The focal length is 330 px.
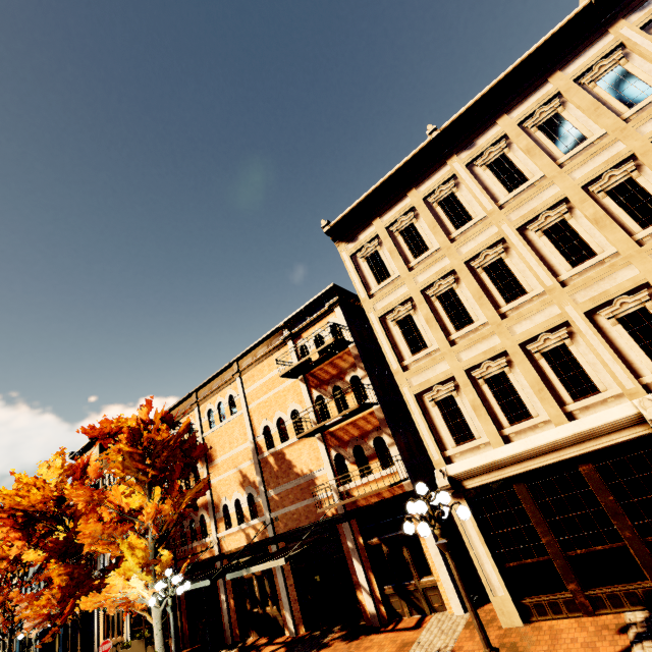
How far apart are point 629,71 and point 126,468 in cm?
2091

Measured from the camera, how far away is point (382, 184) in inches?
479

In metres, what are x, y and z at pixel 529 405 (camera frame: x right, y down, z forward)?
(5.43, 2.13, 8.70)

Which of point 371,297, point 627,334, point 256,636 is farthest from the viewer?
point 256,636

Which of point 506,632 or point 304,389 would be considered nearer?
point 506,632

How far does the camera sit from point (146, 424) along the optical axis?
12742 mm

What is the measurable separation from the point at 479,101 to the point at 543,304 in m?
6.89

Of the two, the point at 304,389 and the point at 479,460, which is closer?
the point at 479,460

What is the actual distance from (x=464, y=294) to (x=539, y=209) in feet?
10.1

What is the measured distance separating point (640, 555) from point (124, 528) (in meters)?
16.3

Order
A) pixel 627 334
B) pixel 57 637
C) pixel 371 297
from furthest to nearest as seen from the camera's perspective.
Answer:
pixel 57 637 → pixel 371 297 → pixel 627 334

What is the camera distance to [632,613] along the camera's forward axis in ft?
22.5

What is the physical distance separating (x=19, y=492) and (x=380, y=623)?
16840 mm

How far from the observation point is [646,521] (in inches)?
278

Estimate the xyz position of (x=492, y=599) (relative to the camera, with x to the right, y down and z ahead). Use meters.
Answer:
(4.23, 6.94, 8.27)

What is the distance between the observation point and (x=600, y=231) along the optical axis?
8.42m

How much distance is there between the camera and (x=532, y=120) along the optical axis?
32.6 ft

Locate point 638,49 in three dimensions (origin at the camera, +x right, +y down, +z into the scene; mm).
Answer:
(8231, -7291, 8594)

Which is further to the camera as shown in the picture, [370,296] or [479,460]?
[370,296]

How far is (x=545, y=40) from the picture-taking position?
9492 millimetres

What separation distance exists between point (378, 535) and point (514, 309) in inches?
355

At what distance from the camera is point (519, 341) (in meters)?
9.02

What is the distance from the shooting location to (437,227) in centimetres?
1106
